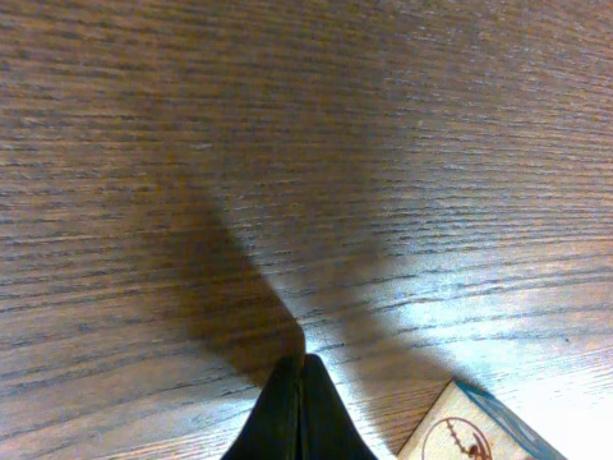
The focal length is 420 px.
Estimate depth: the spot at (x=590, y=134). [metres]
0.116

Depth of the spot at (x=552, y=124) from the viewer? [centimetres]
10.8

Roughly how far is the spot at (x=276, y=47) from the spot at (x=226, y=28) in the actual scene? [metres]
0.009

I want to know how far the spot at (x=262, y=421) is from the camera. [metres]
0.066

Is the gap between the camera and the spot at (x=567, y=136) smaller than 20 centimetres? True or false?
true

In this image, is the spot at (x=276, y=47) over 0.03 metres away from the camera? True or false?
true

